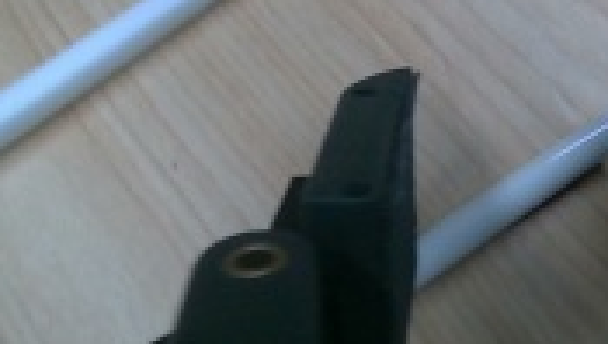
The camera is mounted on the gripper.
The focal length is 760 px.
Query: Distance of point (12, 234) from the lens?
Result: 121mm
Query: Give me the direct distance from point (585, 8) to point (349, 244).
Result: 67mm
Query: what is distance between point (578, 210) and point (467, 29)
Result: 33mm
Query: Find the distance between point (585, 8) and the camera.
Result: 114mm
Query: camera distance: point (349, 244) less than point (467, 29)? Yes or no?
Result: Yes
